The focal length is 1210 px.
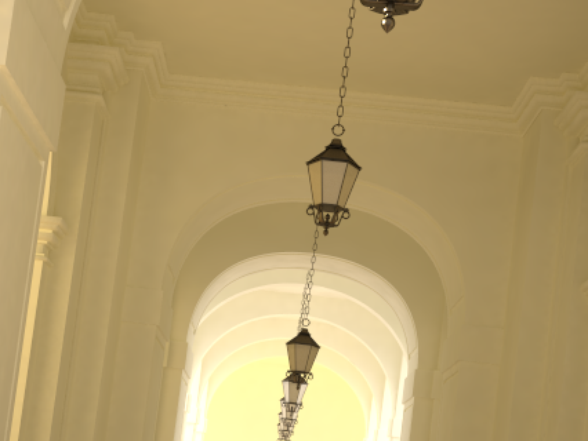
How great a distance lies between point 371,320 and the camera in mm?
28098

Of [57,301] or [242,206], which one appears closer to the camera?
[57,301]

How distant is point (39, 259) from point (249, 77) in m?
3.78

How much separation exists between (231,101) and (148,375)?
11.3ft

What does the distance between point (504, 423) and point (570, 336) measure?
4.70 feet

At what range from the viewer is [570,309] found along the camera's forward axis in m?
12.7

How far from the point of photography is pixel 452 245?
48.2ft

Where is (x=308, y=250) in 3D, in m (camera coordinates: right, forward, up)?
(0.22, 19.18, -0.48)

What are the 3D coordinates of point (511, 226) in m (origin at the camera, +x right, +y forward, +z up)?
(2.54, 14.69, -0.10)

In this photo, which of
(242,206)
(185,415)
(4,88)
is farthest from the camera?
(185,415)

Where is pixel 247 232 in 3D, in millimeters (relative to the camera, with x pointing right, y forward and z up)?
(-734, 19235, -193)

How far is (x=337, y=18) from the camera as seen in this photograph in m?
12.8

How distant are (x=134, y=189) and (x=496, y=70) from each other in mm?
4265

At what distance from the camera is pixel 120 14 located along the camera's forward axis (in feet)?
43.4

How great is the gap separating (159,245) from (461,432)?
4192 mm

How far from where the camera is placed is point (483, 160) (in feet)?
48.8

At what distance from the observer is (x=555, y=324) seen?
13195 mm

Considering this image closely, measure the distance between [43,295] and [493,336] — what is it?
5294 millimetres

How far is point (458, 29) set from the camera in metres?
12.8

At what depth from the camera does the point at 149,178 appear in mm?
14747

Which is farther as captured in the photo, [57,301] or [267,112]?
[267,112]

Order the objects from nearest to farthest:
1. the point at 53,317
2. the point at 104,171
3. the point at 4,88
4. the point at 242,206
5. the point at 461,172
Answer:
1. the point at 4,88
2. the point at 53,317
3. the point at 104,171
4. the point at 461,172
5. the point at 242,206

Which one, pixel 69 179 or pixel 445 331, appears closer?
pixel 69 179
